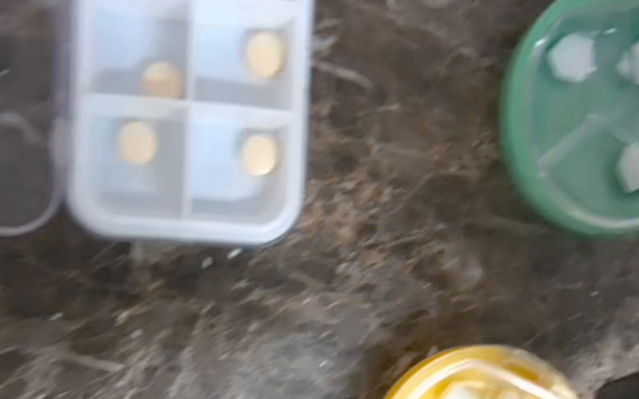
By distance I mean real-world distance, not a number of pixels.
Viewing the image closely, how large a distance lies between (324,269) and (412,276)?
1.20 inches

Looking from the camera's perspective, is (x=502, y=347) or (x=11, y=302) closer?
(x=11, y=302)

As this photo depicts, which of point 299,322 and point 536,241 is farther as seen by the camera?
point 536,241

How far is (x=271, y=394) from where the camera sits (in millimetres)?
174

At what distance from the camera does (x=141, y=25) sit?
0.163m

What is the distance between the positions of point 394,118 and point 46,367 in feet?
0.437

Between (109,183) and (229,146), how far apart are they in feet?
0.124

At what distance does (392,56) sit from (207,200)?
75 millimetres

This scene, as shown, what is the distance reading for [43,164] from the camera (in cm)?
16.3

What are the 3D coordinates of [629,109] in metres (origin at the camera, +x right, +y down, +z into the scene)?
(0.101, -0.025, 0.207)

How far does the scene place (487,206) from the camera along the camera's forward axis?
0.198m

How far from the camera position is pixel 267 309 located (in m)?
0.176

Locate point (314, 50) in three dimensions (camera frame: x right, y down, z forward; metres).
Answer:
(-0.003, -0.042, 0.187)

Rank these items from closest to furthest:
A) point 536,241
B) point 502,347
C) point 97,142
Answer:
point 97,142 < point 502,347 < point 536,241

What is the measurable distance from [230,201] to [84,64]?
5.4 cm

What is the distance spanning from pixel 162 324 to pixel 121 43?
0.078 metres

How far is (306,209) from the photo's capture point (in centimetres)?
18.2

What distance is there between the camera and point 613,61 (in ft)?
0.675

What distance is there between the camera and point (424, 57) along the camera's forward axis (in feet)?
0.646

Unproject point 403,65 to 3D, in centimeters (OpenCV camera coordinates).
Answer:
(2.6, -3.8, 19.5)

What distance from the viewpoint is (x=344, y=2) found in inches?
7.53

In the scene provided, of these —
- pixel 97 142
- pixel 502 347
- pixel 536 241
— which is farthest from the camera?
pixel 536 241
